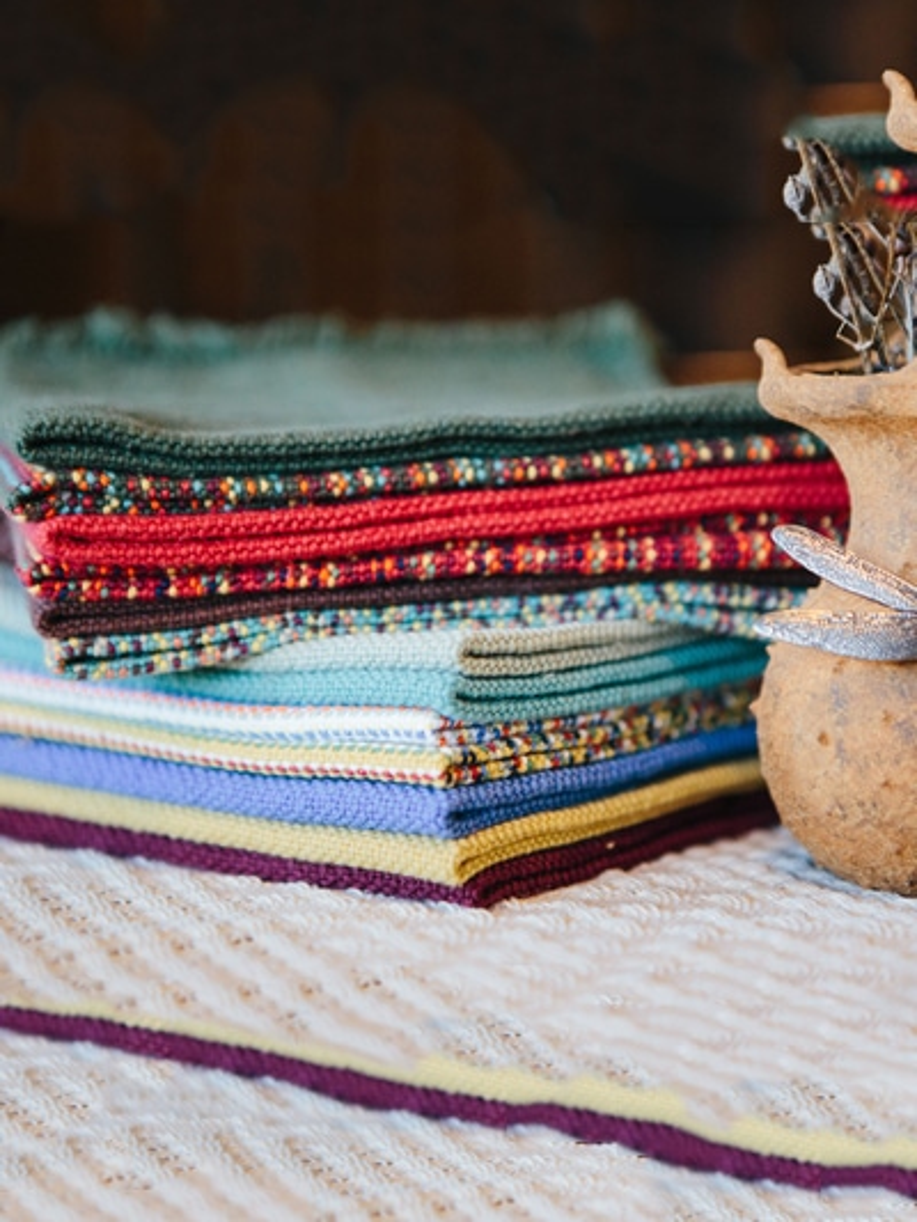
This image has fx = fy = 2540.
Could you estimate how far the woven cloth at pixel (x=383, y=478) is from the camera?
63 centimeters
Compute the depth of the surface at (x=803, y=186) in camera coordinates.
57 centimeters
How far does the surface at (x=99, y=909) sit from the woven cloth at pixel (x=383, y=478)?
13 centimeters
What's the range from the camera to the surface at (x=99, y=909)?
61 centimeters
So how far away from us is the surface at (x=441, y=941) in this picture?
58 centimeters
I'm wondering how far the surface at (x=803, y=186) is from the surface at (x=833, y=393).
5 centimeters
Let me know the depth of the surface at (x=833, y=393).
56 centimeters
